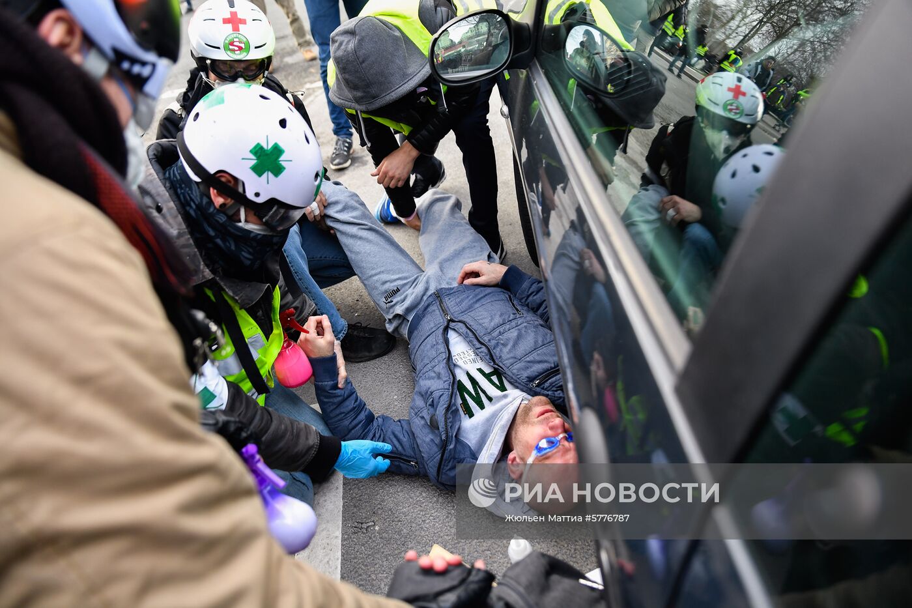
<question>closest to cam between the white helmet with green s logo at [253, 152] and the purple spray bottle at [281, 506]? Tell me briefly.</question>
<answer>The purple spray bottle is closer to the camera.</answer>
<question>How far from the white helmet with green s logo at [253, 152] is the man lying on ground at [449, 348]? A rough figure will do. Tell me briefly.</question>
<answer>Around 2ft.</answer>
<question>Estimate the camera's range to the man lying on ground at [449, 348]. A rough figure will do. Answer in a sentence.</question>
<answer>The camera is 6ft from the man lying on ground at [449, 348].</answer>
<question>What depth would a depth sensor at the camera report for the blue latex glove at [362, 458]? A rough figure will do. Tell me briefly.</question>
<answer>The blue latex glove at [362, 458] sits about 5ft away.</answer>
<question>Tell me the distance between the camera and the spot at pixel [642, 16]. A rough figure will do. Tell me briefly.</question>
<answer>Looks like 4ft.</answer>
